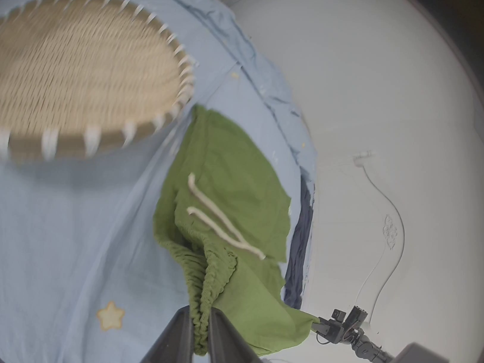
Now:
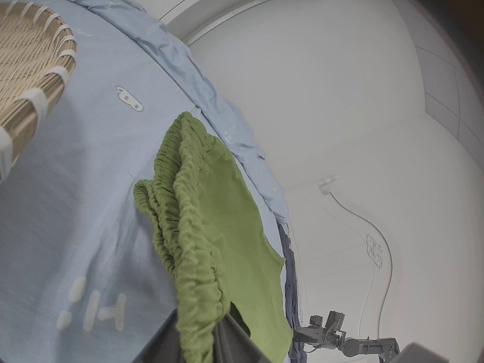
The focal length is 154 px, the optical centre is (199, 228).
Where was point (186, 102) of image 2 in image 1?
[229, 60]
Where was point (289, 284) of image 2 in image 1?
[299, 226]
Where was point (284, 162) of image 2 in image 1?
[326, 128]
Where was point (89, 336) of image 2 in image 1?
[170, 155]
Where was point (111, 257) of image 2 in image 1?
[184, 130]
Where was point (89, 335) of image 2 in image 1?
[171, 155]
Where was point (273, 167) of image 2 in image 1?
[314, 131]
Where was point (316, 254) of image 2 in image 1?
[335, 219]
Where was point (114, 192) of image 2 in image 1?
[186, 106]
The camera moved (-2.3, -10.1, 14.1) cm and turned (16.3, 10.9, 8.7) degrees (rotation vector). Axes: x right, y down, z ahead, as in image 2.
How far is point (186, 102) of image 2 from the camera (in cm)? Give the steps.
Same point in image 1: (229, 60)
Lens distortion: too large to triangulate
Depth by eye ≈ 33.2 cm
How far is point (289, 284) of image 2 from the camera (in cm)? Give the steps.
Same point in image 1: (299, 226)
Lens distortion: too large to triangulate
Depth by eye ≈ 55.0 cm
